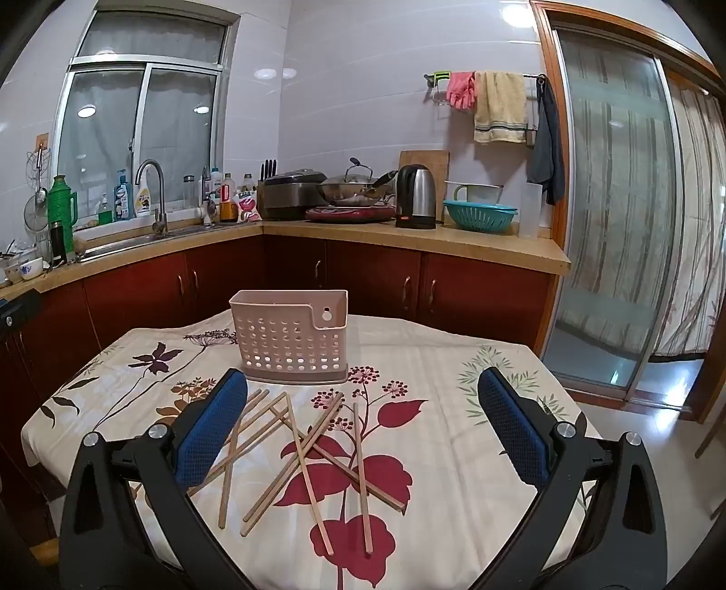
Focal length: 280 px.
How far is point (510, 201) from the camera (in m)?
1.08
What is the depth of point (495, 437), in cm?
32.6
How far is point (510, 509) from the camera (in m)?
0.21
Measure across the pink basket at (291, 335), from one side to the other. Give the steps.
Real size ≈ 16.0 cm
Edges: (288, 290), (288, 384)
Size in pixels = 384 - 290 = 94 px
